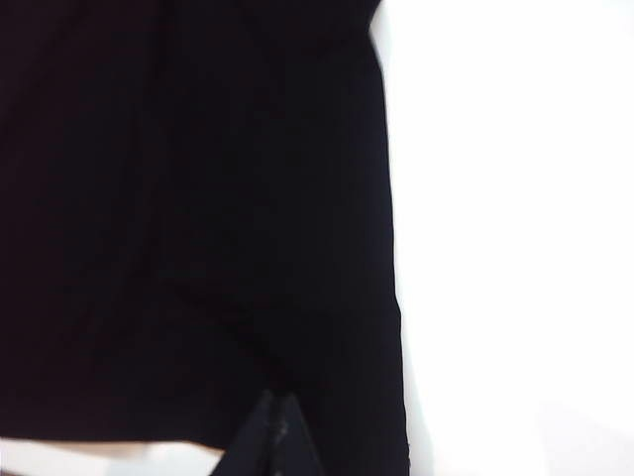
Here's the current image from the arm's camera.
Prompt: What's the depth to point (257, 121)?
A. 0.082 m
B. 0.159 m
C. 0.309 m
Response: C

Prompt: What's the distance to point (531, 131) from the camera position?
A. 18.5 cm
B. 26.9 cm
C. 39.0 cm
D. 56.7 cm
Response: B

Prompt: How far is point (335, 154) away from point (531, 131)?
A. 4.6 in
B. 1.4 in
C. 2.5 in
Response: A

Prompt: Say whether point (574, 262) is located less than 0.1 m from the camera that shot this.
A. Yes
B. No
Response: B

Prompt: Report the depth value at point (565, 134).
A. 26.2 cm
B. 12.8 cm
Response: A

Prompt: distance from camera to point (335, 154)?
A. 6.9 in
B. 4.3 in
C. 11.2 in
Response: C

